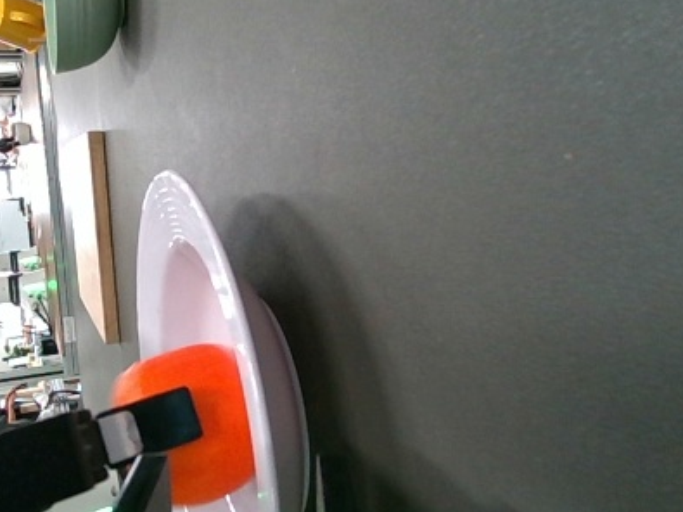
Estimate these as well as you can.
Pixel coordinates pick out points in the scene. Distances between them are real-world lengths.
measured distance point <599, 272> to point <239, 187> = 20 centimetres
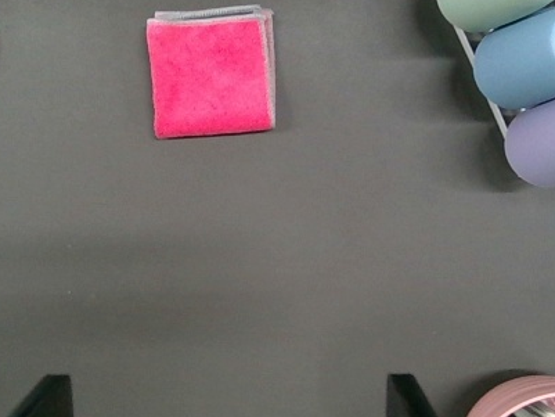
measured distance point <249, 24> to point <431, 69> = 19 centimetres
